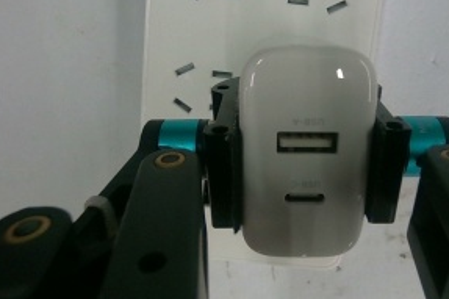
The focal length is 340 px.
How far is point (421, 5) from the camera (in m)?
0.150
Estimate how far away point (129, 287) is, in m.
0.046
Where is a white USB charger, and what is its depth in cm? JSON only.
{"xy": [305, 93], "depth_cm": 8.7}
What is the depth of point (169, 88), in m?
0.129
